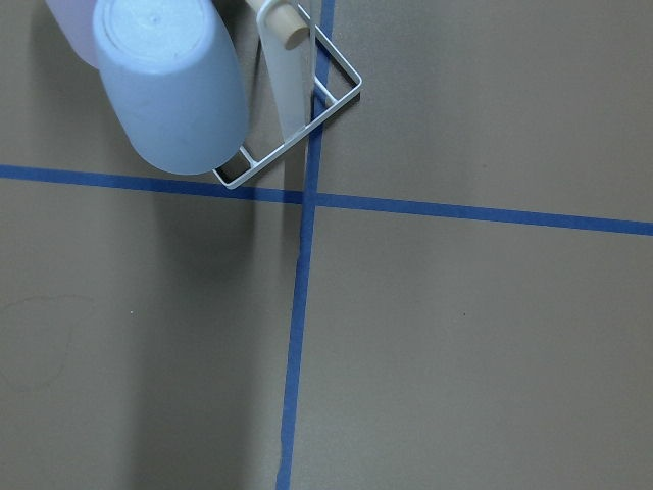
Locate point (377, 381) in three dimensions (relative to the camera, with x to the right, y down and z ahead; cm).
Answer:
(3.8, 10.5, 35.7)

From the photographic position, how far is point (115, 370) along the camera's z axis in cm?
35.3

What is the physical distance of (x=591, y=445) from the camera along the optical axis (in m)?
0.357

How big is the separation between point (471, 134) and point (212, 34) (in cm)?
23.1

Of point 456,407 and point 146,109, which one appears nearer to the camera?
point 146,109

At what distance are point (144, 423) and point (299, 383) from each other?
0.119m

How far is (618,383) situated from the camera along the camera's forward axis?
1.183 ft

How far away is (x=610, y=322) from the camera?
364 mm

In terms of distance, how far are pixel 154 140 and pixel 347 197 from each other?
0.159 metres

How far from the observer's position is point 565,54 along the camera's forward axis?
37.8cm

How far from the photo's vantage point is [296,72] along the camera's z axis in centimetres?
25.4

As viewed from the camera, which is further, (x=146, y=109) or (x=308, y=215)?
(x=308, y=215)

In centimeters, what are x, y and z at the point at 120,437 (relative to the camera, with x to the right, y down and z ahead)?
(-15.3, 14.5, 35.0)

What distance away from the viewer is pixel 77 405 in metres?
0.351

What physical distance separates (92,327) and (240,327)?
11.1 centimetres

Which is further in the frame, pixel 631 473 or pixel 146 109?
pixel 631 473

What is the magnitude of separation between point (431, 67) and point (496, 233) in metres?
0.141

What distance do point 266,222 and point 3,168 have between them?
0.207m

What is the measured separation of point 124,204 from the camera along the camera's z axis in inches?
14.26

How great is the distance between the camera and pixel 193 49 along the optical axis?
20.8cm

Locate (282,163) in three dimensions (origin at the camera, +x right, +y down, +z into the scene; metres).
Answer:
(-0.035, -0.062, 0.367)
